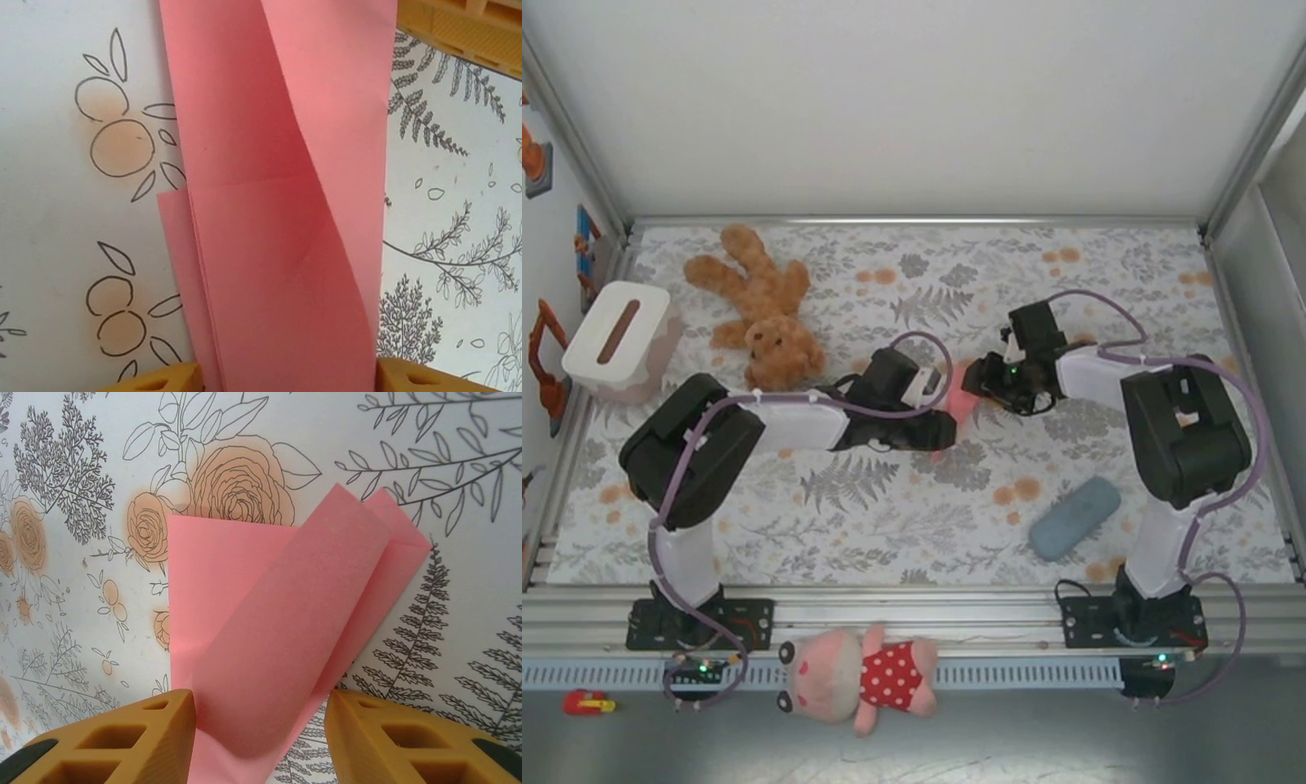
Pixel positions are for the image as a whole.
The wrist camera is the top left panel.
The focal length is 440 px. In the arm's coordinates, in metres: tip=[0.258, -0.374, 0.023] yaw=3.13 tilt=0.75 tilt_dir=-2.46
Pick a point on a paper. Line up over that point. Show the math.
Paper: pixel (282, 229)
Where the gripper would land: (286, 381)
Offset right in the picture ≈ -0.002 m
Offset up in the picture ≈ 0.032 m
Picture right, in the arm's axes = (cos(yaw), sin(yaw)) = (cos(3.13), sin(3.13)) = (-1.000, 0.012)
Picture up, in the arm's axes = (-sin(yaw), cos(yaw)) = (-0.012, -1.000)
Move = offset right × picture right + offset up × picture up = -0.002 × (-1.000, 0.012) + 0.032 × (-0.012, -1.000) = (0.002, -0.032) m
Goal = tip + move = (0.258, -0.374) + (0.002, -0.032) = (0.260, -0.406) m
Length of the move = √(0.002² + (-0.032)²) = 0.032 m
Already lined up (within 0.02 m)? 0.032 ≥ 0.02, so no
